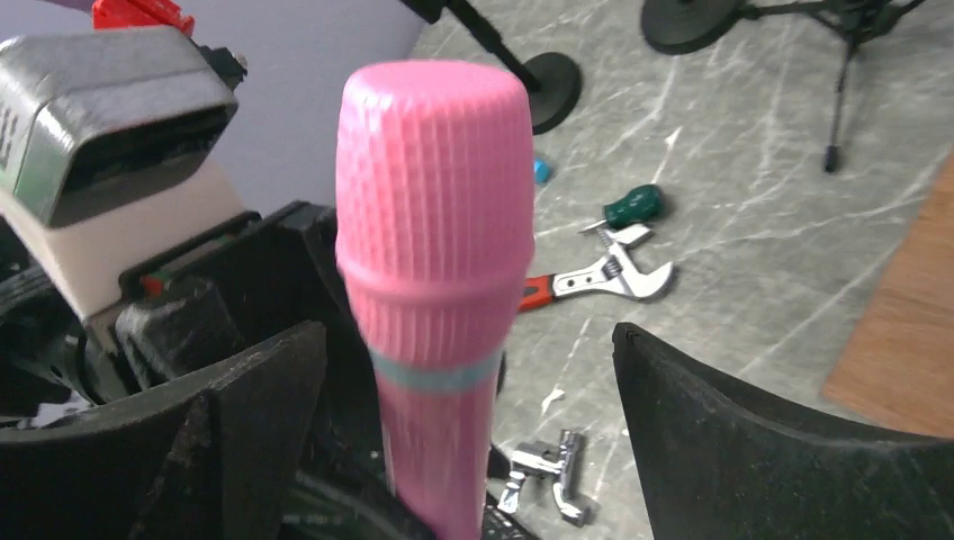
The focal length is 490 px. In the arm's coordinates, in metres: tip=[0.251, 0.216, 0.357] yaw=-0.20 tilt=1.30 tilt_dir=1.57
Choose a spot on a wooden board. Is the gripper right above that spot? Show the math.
Wooden board: at (892, 374)
Going straight down, the gripper lands at: (720, 408)
Error right in the image ≈ 0.119 m
Error up in the image ≈ 0.016 m
Image right, in the arm's axes = (cos(yaw), sin(yaw)) = (cos(-0.20), sin(-0.20)) = (0.980, -0.199)
Image up, in the arm's axes = (-sin(yaw), cos(yaw)) = (0.199, 0.980)
Move = error right * image right + error up * image up = 0.119 * (0.980, -0.199) + 0.016 * (0.199, 0.980) = (0.120, -0.008) m
Target = tip + move = (0.251, 0.216) + (0.120, -0.008) = (0.371, 0.208) m
Distance to move = sqrt(0.120^2 + (-0.008)^2) = 0.120 m
Lined up (within 0.02 m)? 0.120 >= 0.02, so no
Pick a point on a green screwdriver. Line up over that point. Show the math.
Green screwdriver: at (637, 208)
Going straight down, the gripper lands at: (720, 408)
Error right in the image ≈ -0.039 m
Error up in the image ≈ 0.188 m
Image right, in the arm's axes = (cos(yaw), sin(yaw)) = (cos(-0.20), sin(-0.20)) = (0.980, -0.199)
Image up, in the arm's axes = (-sin(yaw), cos(yaw)) = (0.199, 0.980)
Move = error right * image right + error up * image up = -0.039 * (0.980, -0.199) + 0.188 * (0.199, 0.980) = (-0.001, 0.192) m
Target = tip + move = (0.251, 0.216) + (-0.001, 0.192) = (0.250, 0.408) m
Distance to move = sqrt((-0.001)^2 + 0.192^2) = 0.192 m
Lined up to begin with (within 0.02 m)? 0.192 >= 0.02, so no
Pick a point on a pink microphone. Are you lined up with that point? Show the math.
Pink microphone: at (435, 135)
Going straight down, the gripper lands at: (720, 408)
Error right in the image ≈ 0.043 m, after correcting for the viewing angle (in raw pixels, the point is left of the landing spot)
Error up in the image ≈ 0.013 m
Image right, in the arm's axes = (cos(yaw), sin(yaw)) = (cos(-0.20), sin(-0.20)) = (0.980, -0.199)
Image up, in the arm's axes = (-sin(yaw), cos(yaw)) = (0.199, 0.980)
Move = error right * image right + error up * image up = 0.043 * (0.980, -0.199) + 0.013 * (0.199, 0.980) = (0.045, 0.004) m
Target = tip + move = (0.251, 0.216) + (0.045, 0.004) = (0.296, 0.220) m
Distance to move = sqrt(0.045^2 + 0.004^2) = 0.045 m
Lined up (within 0.02 m)? 0.045 >= 0.02, so no
